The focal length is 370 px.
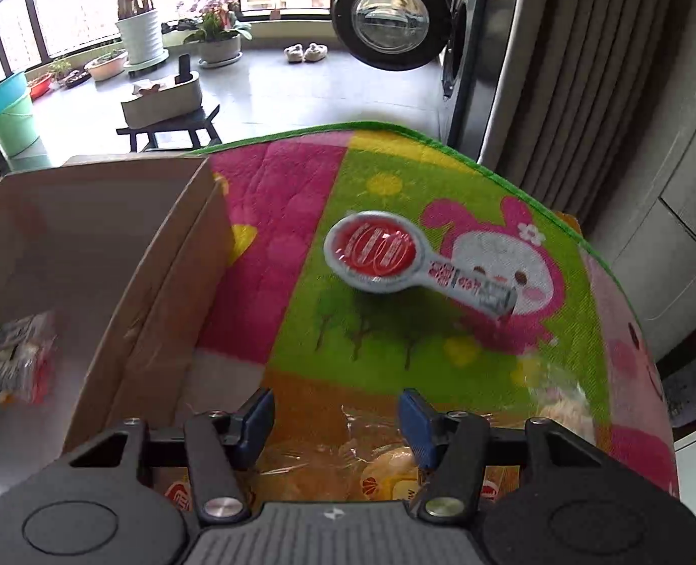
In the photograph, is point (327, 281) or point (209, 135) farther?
point (209, 135)

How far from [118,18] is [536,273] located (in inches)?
104.66

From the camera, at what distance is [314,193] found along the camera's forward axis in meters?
0.259

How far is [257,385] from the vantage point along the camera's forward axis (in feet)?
0.567

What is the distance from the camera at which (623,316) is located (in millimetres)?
214

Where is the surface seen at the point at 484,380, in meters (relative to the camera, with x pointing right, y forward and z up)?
(0.069, 0.176, -0.048)

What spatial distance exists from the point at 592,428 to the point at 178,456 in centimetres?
19.0

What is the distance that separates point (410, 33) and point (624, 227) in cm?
123.1

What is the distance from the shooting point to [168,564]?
37mm

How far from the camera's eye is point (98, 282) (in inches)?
7.82

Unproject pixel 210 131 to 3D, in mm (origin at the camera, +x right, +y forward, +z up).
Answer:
(-413, 1034, 467)

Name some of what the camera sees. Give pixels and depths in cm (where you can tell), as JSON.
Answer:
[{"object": "red-lidded sauce cup", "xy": [372, 252], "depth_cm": 20.9}, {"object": "green-and-white packet", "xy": [9, 361]}]

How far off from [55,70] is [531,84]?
342.5 centimetres

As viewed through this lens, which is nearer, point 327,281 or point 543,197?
point 327,281

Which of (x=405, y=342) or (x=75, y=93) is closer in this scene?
(x=405, y=342)

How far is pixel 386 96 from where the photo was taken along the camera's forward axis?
1.576 metres

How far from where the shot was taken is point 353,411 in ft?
0.544

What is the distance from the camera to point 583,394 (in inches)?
6.67
